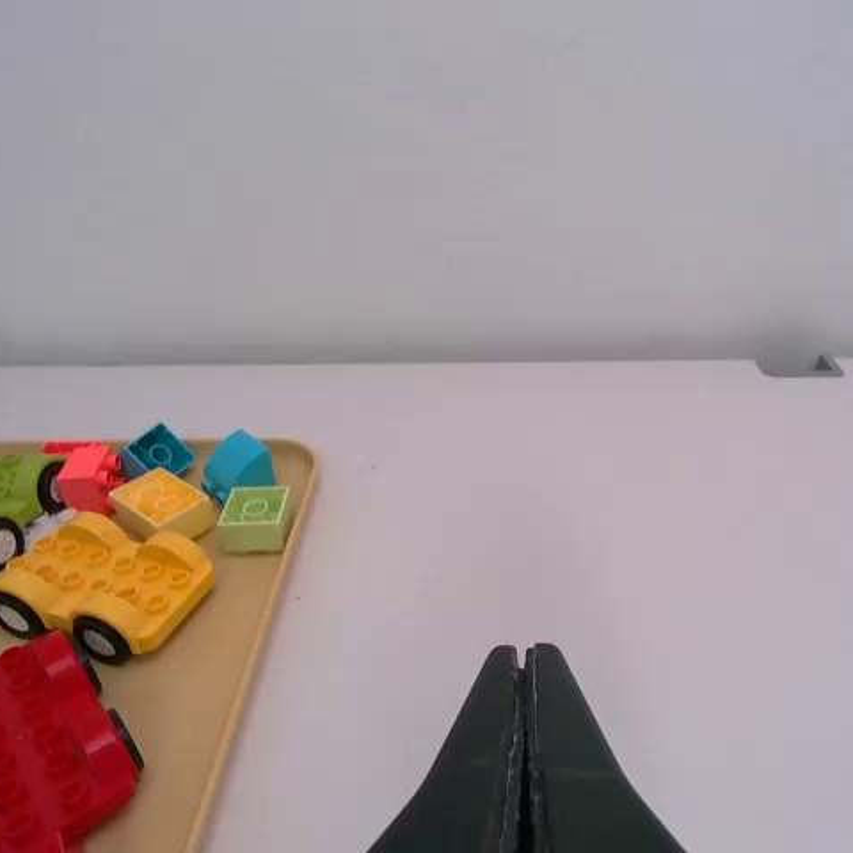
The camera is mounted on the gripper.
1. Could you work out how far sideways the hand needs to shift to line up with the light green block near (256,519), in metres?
0.139 to the left
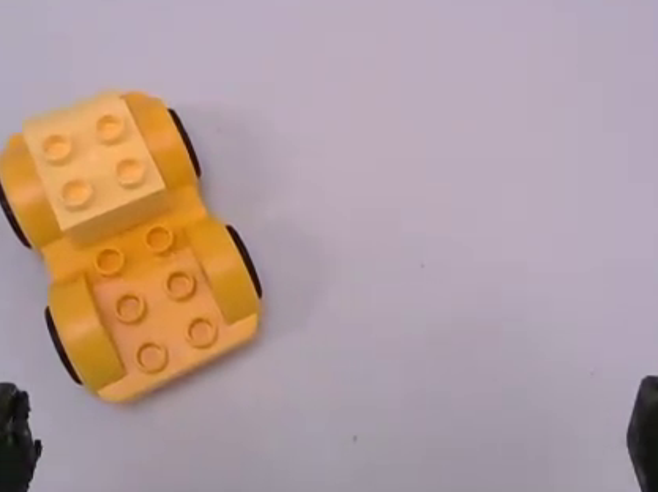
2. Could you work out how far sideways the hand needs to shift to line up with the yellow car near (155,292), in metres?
0.053 to the left
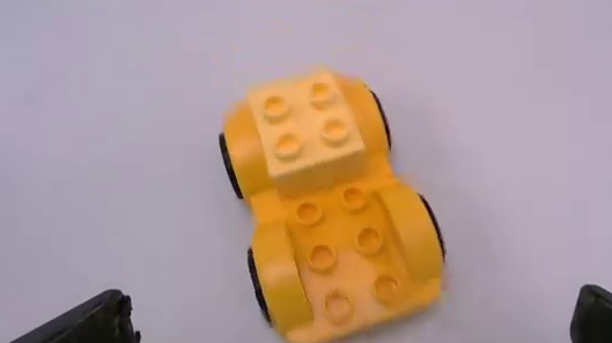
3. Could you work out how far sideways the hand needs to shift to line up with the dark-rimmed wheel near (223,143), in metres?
0.046 to the left
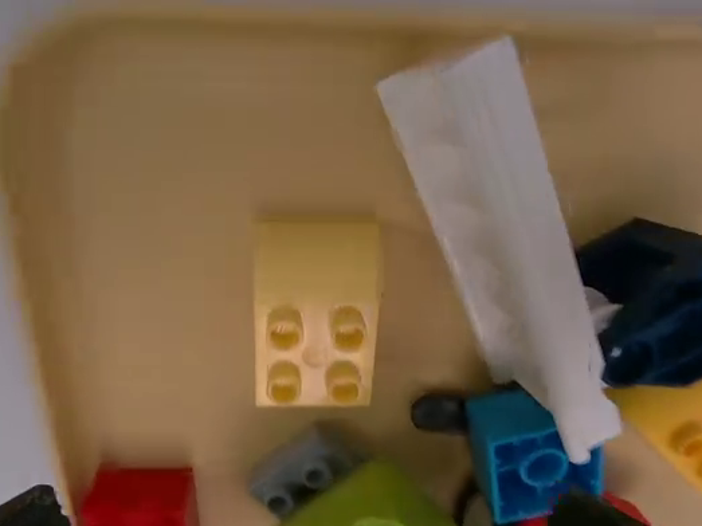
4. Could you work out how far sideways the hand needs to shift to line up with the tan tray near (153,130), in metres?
0.038 to the left
